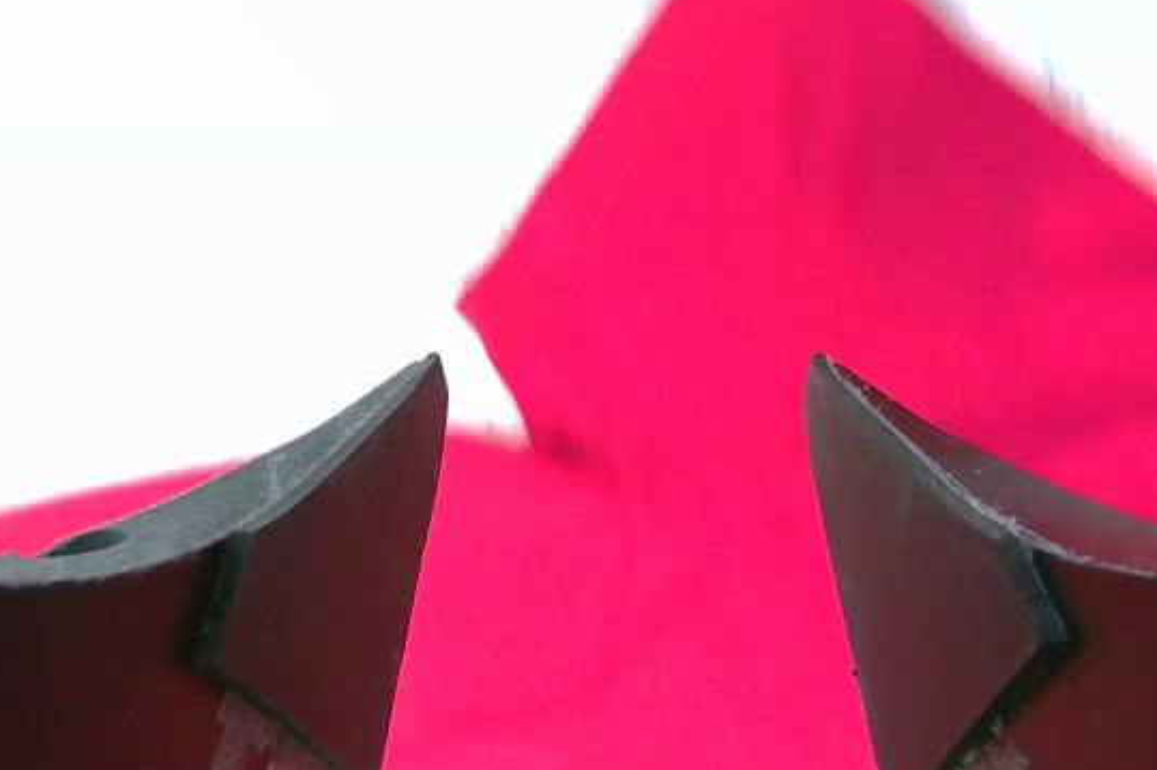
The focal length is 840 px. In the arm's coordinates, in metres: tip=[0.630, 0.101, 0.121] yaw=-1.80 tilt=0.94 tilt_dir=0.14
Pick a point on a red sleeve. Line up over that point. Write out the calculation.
Red sleeve: at (855, 243)
Where the gripper would land: (780, 334)
Error right in the picture ≈ 0.021 m
Error up in the picture ≈ 0.025 m
Picture right, in the arm's axes = (cos(yaw), sin(yaw)) = (cos(-1.80), sin(-1.80)) = (-0.227, -0.974)
Picture up, in the arm's axes = (-sin(yaw), cos(yaw)) = (0.974, -0.227)
Move = error right * picture right + error up * picture up = 0.021 * (-0.227, -0.974) + 0.025 * (0.974, -0.227) = (0.020, -0.026) m
Goal = tip + move = (0.630, 0.101) + (0.020, -0.026) = (0.650, 0.075) m
Distance to move = sqrt(0.020^2 + (-0.026)^2) = 0.033 m
Lined up before moving (within 0.02 m)? 0.033 >= 0.02, so no
